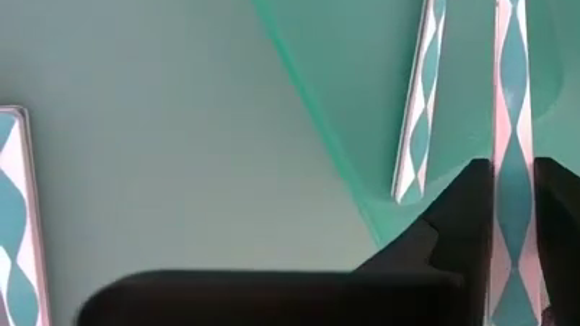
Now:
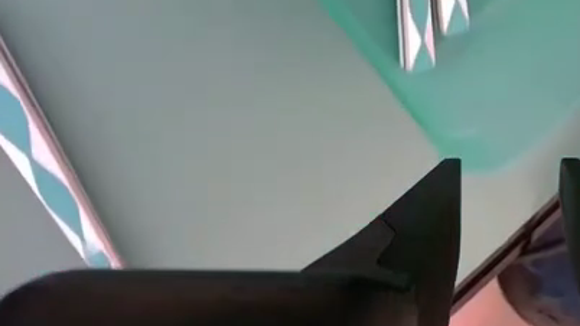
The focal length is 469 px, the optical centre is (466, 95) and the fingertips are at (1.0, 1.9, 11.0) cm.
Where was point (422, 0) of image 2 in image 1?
[422, 140]
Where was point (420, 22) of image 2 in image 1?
[417, 158]
